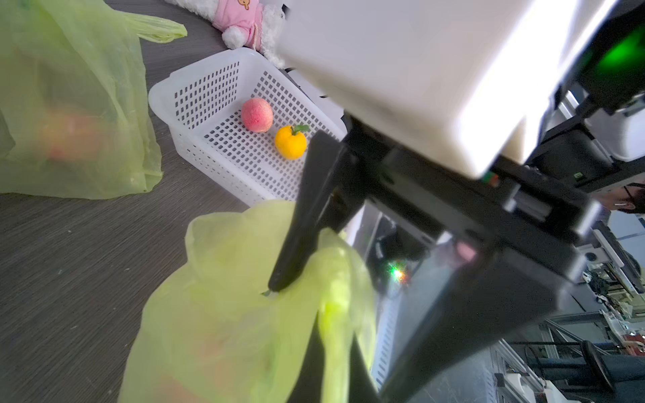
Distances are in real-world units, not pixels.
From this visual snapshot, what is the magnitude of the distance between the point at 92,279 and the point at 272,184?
0.905ft

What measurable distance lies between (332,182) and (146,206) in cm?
32.5

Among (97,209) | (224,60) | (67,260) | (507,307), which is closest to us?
(507,307)

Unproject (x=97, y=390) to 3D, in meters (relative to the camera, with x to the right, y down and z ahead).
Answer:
(-0.224, 0.178, 0.219)

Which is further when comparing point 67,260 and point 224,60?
point 224,60

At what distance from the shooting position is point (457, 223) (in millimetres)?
81

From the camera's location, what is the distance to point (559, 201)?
0.071m

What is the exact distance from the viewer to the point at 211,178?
378 millimetres

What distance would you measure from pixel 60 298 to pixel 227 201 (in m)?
0.204

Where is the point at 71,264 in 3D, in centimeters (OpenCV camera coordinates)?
(-27.8, 7.2, 24.3)

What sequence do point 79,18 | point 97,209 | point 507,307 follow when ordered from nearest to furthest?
point 507,307 < point 79,18 < point 97,209

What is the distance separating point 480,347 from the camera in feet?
0.230

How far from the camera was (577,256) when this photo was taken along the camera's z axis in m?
0.063

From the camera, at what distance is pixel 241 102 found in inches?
19.39

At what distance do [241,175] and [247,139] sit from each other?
7.47 inches

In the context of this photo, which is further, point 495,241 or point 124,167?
point 124,167

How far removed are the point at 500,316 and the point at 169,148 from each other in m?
0.438

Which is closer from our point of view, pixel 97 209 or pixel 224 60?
pixel 97 209

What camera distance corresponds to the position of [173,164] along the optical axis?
356 mm

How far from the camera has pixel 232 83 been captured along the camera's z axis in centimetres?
44.0

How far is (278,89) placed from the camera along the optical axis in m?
0.481

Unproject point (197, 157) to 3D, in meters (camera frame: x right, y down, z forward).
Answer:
(-0.200, -0.052, 0.344)

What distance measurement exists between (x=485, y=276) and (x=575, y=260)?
0.022 m
